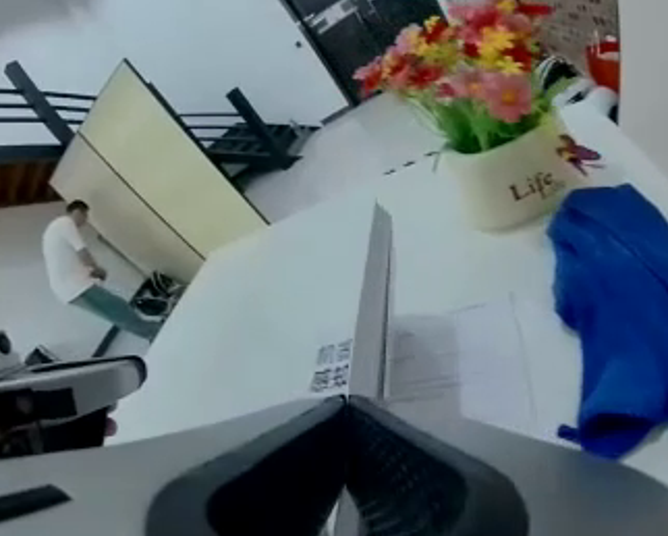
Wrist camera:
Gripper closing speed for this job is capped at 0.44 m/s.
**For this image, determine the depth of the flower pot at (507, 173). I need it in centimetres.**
22.9 centimeters

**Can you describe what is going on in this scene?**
A gripper is reaching over a white table that holds a pot of colourful flowers, a blue cloth and some paper. In the background, a person in a white top is near a pale yellow panel, with dark railings behind.

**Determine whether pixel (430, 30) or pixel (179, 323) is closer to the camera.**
pixel (430, 30)

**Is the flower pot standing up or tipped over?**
Standing upright

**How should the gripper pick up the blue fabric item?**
Pinch a raised fold and lift gently

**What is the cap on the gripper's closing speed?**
0.44 m/s

